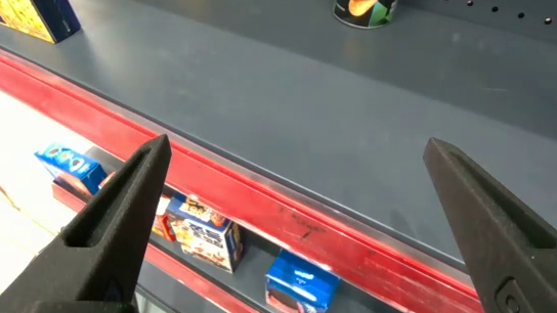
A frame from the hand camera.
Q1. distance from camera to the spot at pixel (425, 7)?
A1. 42.0 centimeters

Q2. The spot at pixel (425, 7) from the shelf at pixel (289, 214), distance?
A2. 32.9 centimeters

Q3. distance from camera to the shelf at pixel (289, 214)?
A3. 26.7 centimeters

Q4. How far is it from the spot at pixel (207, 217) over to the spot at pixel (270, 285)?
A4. 14.2 centimeters

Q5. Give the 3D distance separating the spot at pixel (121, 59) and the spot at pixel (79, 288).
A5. 33.0 centimeters

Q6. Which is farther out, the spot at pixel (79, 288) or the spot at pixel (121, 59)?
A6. The spot at pixel (121, 59)

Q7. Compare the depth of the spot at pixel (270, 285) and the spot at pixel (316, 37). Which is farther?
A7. The spot at pixel (270, 285)

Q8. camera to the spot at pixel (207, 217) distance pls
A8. 52.4 centimeters

